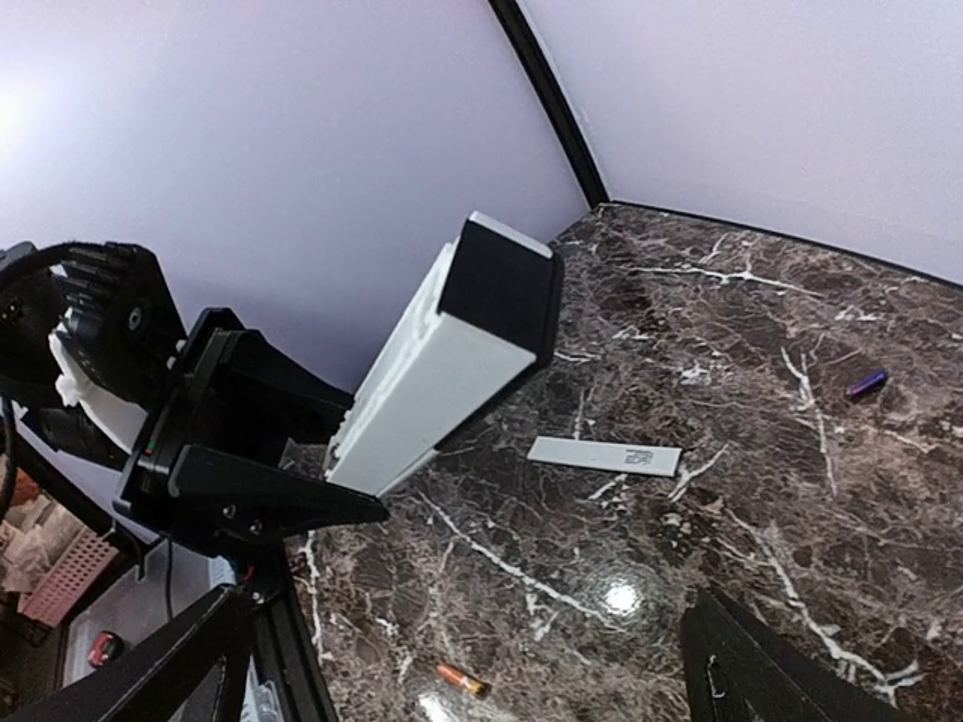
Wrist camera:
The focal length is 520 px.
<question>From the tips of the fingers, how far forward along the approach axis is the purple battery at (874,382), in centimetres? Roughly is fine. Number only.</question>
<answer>24</answer>
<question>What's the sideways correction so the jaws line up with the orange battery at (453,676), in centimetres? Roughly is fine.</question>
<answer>left: 1</answer>
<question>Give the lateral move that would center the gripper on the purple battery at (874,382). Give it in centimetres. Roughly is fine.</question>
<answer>right: 35</answer>
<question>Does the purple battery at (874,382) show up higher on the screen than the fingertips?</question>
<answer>yes</answer>
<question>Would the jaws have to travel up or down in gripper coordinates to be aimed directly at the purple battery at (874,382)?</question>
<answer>down</answer>
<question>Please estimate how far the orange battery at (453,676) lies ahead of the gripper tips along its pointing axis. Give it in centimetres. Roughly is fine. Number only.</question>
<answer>15</answer>
